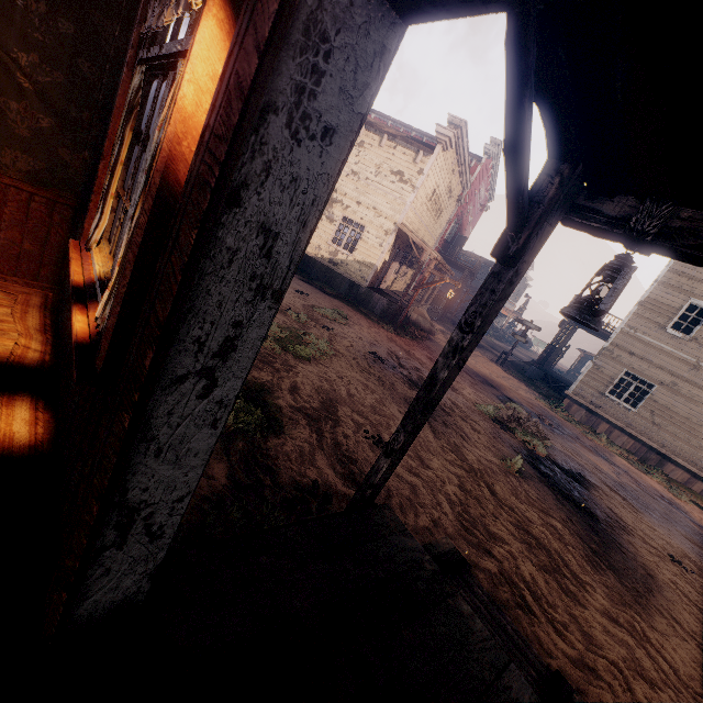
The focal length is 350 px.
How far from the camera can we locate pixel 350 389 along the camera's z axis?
7.29m

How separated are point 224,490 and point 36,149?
3284 millimetres

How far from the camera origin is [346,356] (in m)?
9.25

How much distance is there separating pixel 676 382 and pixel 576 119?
19.8 m

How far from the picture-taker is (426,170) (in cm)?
1498

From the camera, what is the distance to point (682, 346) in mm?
15828

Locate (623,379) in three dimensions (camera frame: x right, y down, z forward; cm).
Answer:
(1326, 137, 1714)

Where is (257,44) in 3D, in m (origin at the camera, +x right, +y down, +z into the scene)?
(-0.19, -0.61, 0.70)

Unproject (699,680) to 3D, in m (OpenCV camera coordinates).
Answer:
(4.38, 4.14, 4.43)

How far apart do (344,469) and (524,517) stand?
11.6ft

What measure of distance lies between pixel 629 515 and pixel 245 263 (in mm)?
11369

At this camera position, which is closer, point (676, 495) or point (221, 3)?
point (221, 3)

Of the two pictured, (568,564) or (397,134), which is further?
(397,134)

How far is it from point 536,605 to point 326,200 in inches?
207

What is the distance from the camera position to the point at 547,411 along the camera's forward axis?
16.3m

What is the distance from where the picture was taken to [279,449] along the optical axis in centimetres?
445

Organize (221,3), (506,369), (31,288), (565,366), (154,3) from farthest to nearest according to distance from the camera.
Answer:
(565,366), (506,369), (31,288), (154,3), (221,3)

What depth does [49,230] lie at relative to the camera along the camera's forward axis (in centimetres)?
305

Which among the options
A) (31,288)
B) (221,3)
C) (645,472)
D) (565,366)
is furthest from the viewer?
(565,366)

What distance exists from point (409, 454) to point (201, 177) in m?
5.82

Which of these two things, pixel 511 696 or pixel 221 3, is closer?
pixel 221 3

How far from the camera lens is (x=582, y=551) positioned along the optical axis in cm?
589

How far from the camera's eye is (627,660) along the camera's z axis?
13.5 ft
